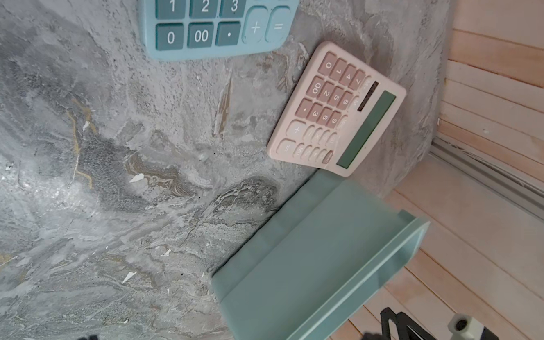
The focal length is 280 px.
Give me the depth of the point at (111,46).
16.0 centimeters

Quick one: the point at (222,93) nearer the lens than the point at (269,290)?
Yes

Tell me by how much the point at (400,234) is farther from the camera than the point at (281,71).
5.4 centimeters

Which is farther away in this picture, the point at (434,17) or the point at (102,218)?
The point at (434,17)

Now find how far the point at (269,290) is from the point at (400,234).
16.3 centimeters

